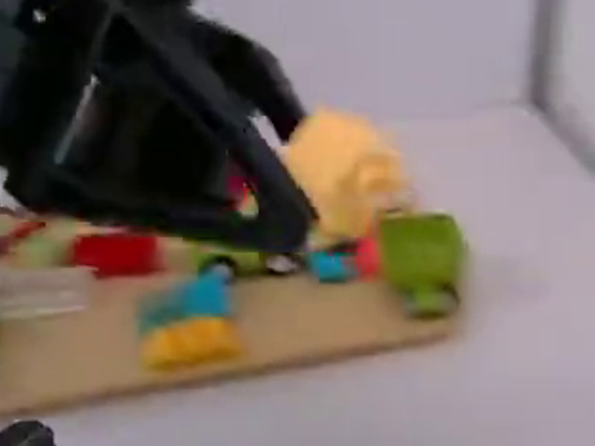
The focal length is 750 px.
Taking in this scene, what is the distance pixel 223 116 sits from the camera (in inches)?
7.97

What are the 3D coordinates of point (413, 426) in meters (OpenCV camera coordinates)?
(0.072, 0.126, 0.463)

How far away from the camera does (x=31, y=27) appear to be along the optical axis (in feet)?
0.70

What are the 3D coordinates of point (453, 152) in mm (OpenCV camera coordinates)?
(164, -74, 769)

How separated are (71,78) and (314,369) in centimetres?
33.9

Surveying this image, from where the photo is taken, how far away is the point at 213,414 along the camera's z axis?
0.49m

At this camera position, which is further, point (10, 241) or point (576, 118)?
point (576, 118)

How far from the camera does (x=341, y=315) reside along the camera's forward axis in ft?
1.83

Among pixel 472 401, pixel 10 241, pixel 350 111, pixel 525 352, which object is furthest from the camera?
pixel 350 111

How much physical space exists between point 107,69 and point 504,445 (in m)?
0.34

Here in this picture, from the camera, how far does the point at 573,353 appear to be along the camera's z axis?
1.643 ft

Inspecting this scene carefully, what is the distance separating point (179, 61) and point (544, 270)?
0.45 metres

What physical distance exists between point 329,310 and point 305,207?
1.219ft

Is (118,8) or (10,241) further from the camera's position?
(10,241)

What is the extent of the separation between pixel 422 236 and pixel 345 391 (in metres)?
0.14

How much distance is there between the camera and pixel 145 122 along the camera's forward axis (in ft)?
0.73

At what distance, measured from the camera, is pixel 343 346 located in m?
0.52

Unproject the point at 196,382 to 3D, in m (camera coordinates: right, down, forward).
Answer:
(-0.065, 0.105, 0.516)

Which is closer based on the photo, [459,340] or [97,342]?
[459,340]

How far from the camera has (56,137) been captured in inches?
8.52

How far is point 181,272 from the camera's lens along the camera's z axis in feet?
2.05

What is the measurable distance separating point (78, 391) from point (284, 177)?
36.3cm

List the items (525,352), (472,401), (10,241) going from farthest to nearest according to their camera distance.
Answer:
(10,241) → (525,352) → (472,401)
